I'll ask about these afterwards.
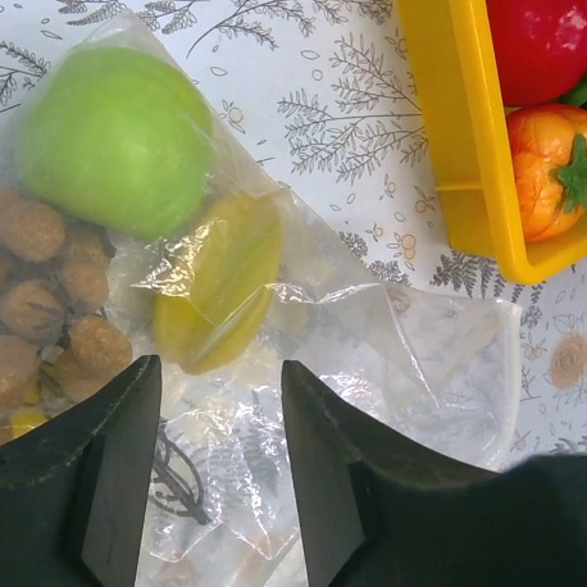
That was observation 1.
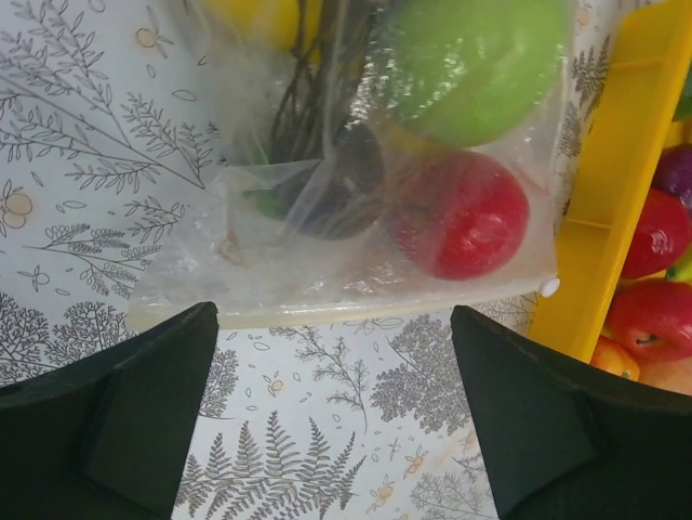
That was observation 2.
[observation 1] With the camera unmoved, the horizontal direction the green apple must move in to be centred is right.
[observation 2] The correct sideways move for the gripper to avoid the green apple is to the left.
